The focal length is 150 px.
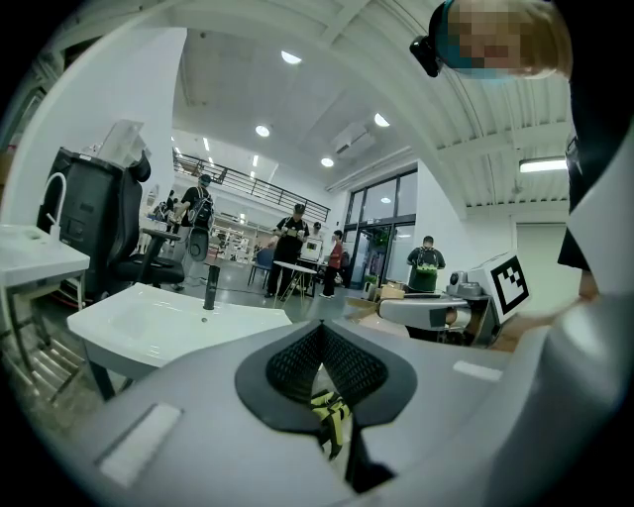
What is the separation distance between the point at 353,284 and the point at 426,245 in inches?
146.97

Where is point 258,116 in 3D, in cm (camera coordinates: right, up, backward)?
(-218.7, 478.1, -409.8)

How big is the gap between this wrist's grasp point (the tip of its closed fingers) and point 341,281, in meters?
5.82

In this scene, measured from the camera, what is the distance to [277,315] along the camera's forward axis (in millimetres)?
649

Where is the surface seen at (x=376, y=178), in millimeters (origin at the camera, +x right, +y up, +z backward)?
(2213, 2678, -5182)

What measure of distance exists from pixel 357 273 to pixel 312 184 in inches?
185.11

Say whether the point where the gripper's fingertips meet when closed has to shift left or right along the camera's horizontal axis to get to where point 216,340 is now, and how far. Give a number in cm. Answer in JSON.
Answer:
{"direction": "left", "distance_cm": 31.9}

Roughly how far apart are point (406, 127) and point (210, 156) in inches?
297.65

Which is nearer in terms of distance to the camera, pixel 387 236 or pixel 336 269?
pixel 336 269

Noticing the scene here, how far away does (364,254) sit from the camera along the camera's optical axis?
5.75 meters

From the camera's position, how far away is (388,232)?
185.33 inches

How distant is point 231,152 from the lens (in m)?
5.36

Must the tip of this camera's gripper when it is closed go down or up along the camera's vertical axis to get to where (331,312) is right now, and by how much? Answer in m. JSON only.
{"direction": "down", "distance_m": 1.045}

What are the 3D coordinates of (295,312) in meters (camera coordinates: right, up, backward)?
(-0.341, -0.942, -2.089)

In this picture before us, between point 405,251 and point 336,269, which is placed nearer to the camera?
point 336,269

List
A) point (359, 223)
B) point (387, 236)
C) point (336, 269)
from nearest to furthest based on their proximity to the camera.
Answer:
point (336, 269) < point (387, 236) < point (359, 223)

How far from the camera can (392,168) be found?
14.732ft

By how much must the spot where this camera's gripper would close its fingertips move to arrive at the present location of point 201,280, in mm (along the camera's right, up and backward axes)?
(-1857, -452, -1867)

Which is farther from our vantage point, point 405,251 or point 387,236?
point 387,236

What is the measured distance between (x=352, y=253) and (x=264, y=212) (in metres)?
3.93

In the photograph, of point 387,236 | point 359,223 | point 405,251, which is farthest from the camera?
point 359,223

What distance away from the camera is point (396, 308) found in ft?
0.51

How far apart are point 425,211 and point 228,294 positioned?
465.1 centimetres

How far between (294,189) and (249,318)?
6.88 metres

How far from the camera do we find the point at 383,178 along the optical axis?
16.811 feet

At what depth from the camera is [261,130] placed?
4108 millimetres

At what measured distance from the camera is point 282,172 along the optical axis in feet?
21.31
